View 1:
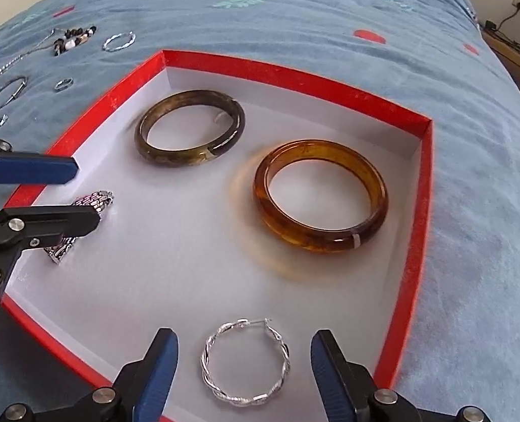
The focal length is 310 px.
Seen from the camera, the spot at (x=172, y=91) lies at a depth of twenty-three centimetres.
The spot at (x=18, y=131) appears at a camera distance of twenty-one centimetres.
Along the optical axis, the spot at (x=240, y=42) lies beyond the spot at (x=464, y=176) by ten centimetres.
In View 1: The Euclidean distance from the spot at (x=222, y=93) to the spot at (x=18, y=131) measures nineteen centimetres.
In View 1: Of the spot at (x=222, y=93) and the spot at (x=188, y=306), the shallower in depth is the spot at (x=188, y=306).
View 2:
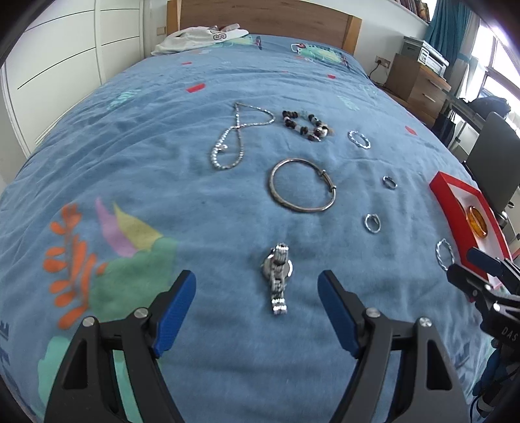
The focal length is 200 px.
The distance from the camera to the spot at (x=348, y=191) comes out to nineteen centimetres.
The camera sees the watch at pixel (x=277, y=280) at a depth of fourteen centimetres.
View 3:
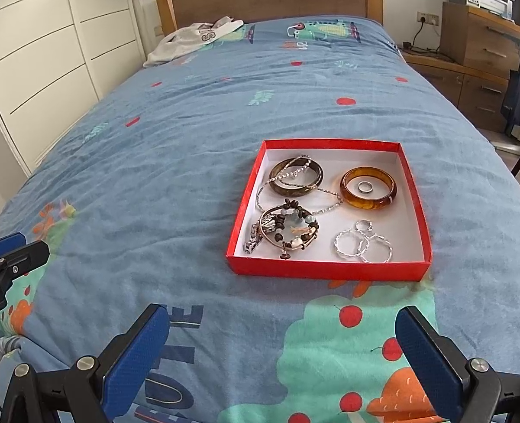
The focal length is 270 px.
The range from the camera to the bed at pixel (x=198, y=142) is forty-nine centimetres.
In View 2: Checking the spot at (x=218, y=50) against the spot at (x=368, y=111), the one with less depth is the spot at (x=368, y=111).
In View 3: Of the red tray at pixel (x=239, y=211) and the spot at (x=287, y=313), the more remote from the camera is the red tray at pixel (x=239, y=211).
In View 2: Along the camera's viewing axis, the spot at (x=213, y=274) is fourteen centimetres out.
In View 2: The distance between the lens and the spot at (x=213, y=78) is thirty-seven centimetres.
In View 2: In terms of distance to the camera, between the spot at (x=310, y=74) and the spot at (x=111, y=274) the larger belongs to the spot at (x=310, y=74).
